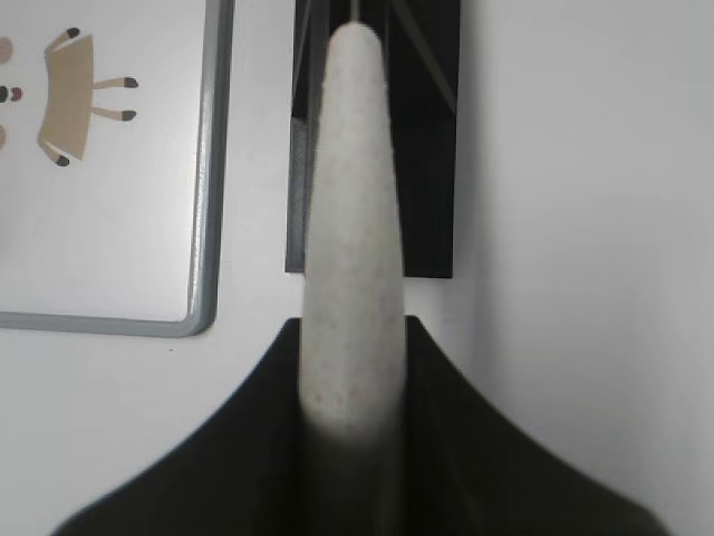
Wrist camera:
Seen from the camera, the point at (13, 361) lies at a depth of 26.8 centimetres.
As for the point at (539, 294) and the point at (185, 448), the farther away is the point at (539, 294).
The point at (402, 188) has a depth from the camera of 25.1 centimetres.
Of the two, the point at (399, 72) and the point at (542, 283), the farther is the point at (542, 283).
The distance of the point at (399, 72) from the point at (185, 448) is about 15.3 centimetres.
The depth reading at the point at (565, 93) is 25.2 centimetres.
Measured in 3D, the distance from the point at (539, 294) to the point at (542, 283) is 0.5 centimetres.
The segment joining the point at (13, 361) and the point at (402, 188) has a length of 20.5 centimetres.
